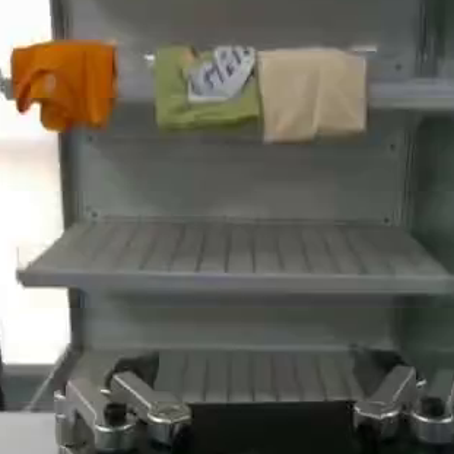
Set the gripper width for the cloth at pixel x=63, y=75: how wide is it?
(A) 18 cm
(B) 30 cm
(C) 50 cm
(D) 11 cm
Answer:
A
At what distance from the camera does the cloth at pixel x=63, y=75 appear?
(A) 39 cm
(B) 85 cm
Answer:
B
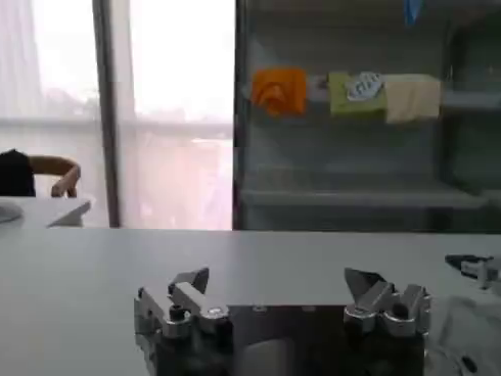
At what distance from the camera does the cloth at pixel x=414, y=90 appear?
(A) 114 cm
(B) 69 cm
Answer:
A
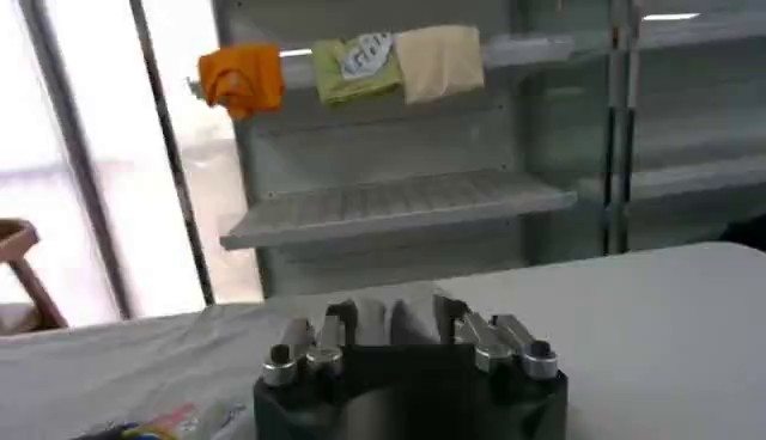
At what distance from the camera does the cloth at pixel x=439, y=49 appear?
(A) 90 cm
(B) 289 cm
(C) 161 cm
Answer:
A
